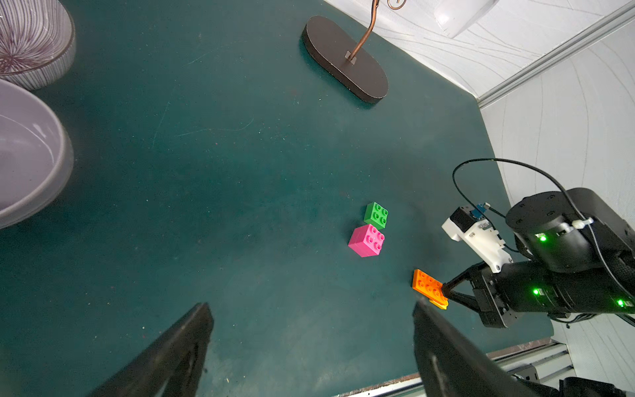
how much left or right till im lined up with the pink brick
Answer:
right by 0.075 metres
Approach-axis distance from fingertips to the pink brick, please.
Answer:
0.190 metres
